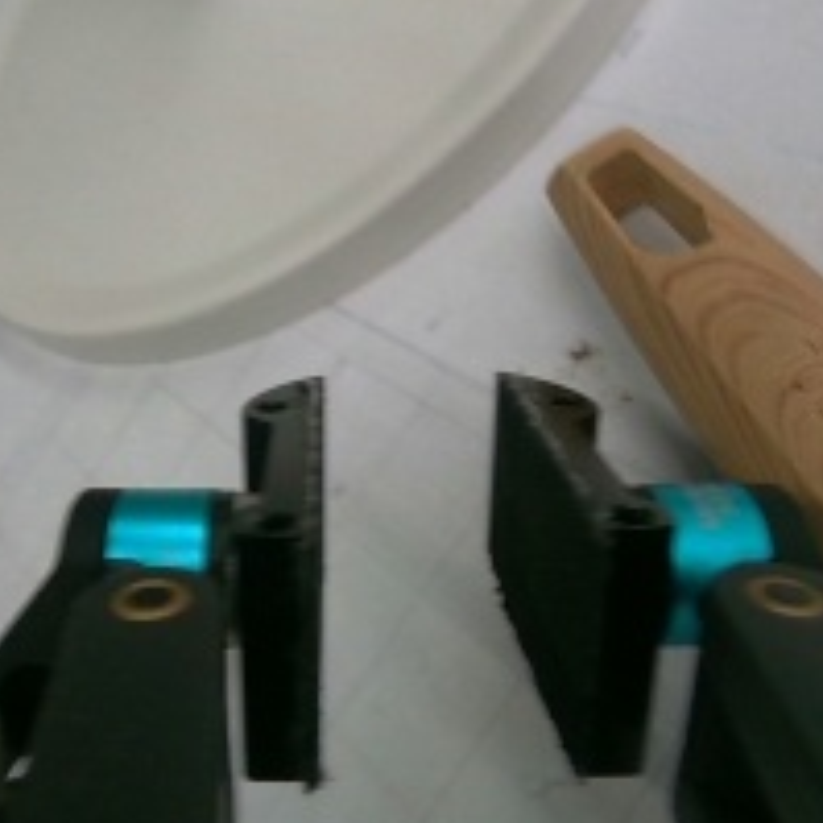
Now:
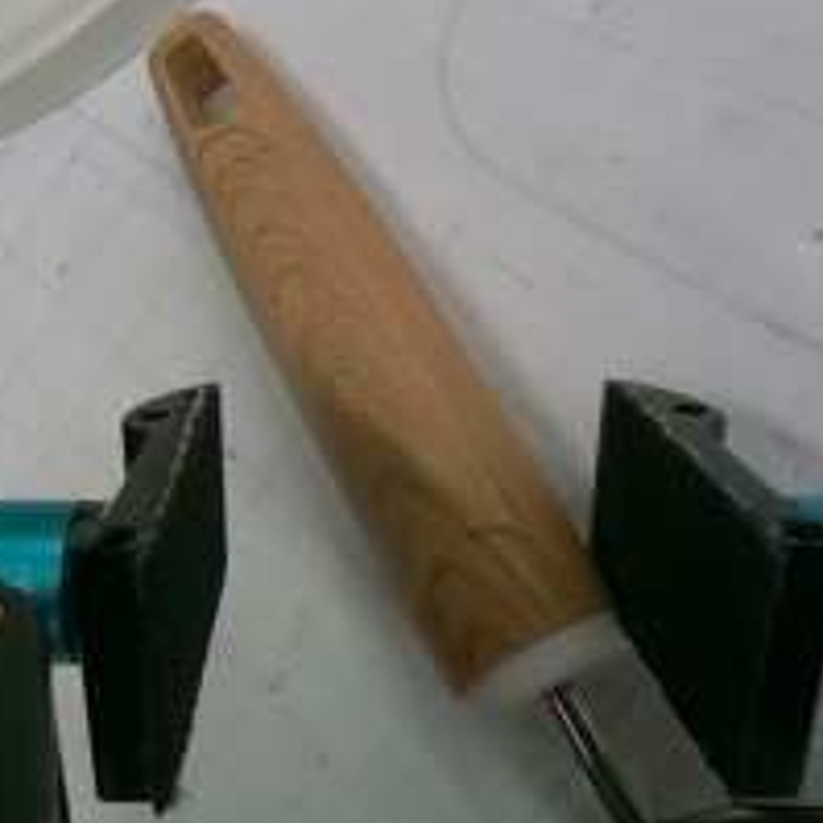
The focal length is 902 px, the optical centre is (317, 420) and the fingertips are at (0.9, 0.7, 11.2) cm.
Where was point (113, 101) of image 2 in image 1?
[391, 301]
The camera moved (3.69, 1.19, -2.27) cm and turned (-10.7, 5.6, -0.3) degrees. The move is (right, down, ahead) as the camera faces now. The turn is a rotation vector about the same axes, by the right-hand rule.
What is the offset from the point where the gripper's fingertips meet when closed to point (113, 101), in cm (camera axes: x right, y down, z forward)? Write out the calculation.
Same point in image 1: (391, 301)
Lens distortion: small
Corrected for the turn = (391, 301) rotated by (10.7, -5.6, 0.3) degrees = (305, 124)
Parallax in x = 305 - 113 = 192 px
Pixels from centre = 305 - 317 = -12 px
Depth = (focal length * move right - pixels from centre * move ahead) / parallax = (902 * 3.69 - (-12) * (-2.27)) / 192 = (3328.38 - 27.24) / 192 = 3301.14 / 192 = 17.2 cm
Right of the camera = (x - centre x) * depth / focal length = (113 - 317) * 17.2 / 902 = -3.9 cm
Down from the camera = (y - centre y) * depth / focal length = (101 - 420) * 17.2 / 902 = -6.1 cm
Offset = (right, down, depth) - fingertips = (-3.9, -6.1, 17.2) - (0.9, 0.7, 11.2) = (-4.8, -6.8, 6.0) cm
Between the fingers? no
